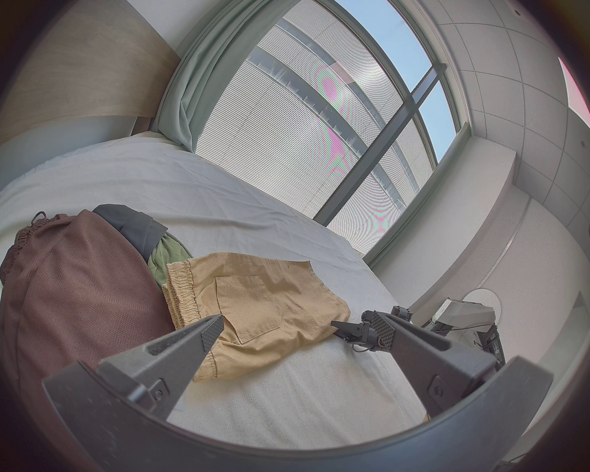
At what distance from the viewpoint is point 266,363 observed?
0.665 feet

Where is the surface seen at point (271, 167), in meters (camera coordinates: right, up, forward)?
(-0.182, 0.529, 1.159)

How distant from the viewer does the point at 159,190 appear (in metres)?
0.37

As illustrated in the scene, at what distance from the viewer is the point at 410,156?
1491 mm

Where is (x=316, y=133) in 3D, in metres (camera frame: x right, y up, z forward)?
(0.167, 0.807, 1.115)

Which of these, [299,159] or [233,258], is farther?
[299,159]

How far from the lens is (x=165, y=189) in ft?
1.30

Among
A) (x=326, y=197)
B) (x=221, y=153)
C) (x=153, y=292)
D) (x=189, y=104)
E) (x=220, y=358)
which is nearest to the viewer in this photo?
(x=220, y=358)

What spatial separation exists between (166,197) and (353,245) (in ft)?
6.21

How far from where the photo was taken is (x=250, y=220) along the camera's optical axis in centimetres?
61.8

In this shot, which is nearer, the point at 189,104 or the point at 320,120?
the point at 189,104

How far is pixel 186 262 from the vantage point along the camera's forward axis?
0.20 m

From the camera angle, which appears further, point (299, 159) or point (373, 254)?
point (373, 254)

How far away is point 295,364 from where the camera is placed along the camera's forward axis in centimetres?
25.7

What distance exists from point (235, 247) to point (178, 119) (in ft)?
2.83

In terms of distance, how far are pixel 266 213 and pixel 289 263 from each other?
1.297 feet

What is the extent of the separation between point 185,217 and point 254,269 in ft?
0.78

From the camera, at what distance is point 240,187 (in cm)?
88.3

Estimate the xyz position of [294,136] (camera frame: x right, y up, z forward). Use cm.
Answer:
(-0.2, 74.4, 107.7)

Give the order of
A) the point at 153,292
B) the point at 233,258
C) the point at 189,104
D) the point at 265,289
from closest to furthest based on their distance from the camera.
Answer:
the point at 153,292 → the point at 233,258 → the point at 265,289 → the point at 189,104

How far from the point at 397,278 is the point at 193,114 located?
8.394ft

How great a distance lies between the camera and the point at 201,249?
344 millimetres

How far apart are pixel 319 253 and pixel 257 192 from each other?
1.877 feet
